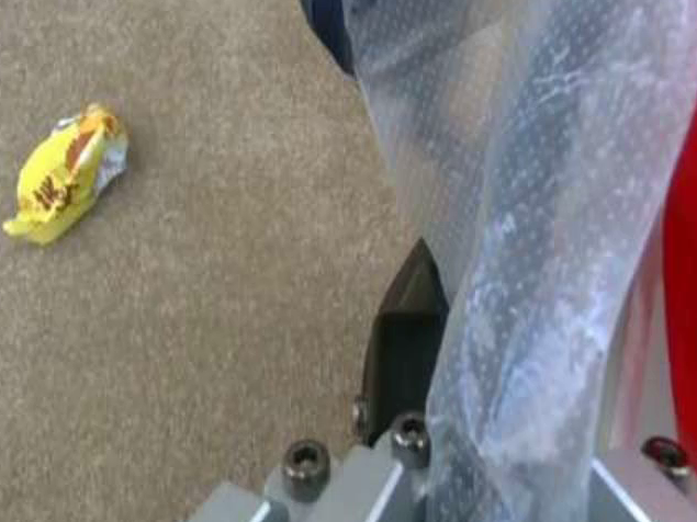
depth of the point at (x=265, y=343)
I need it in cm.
~39.9 cm
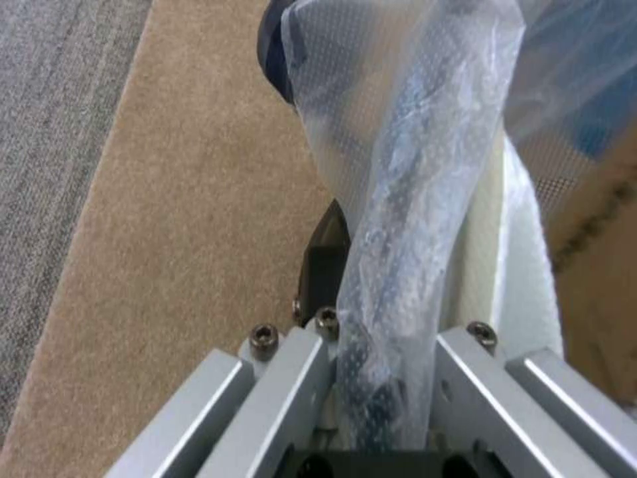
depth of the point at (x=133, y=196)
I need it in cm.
~39.8 cm
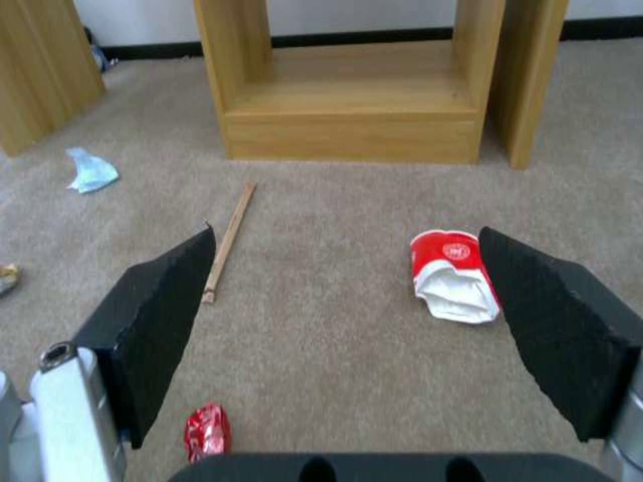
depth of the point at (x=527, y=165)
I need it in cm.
~66.4 cm
